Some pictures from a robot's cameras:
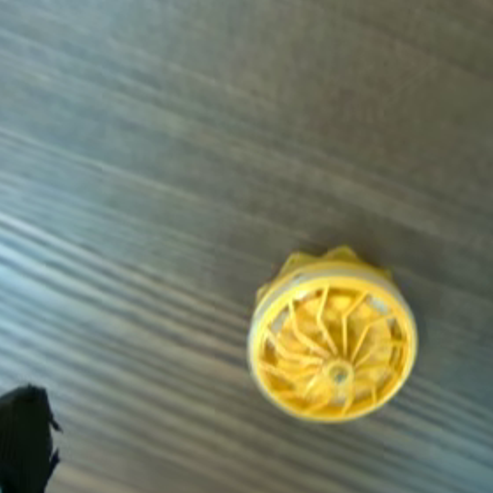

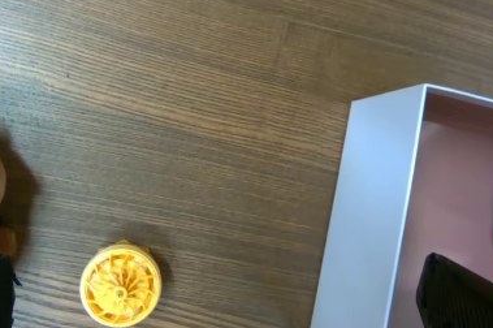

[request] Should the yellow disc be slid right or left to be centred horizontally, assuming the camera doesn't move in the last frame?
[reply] Right
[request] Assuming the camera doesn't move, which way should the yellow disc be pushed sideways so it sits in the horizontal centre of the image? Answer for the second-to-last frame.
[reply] Left
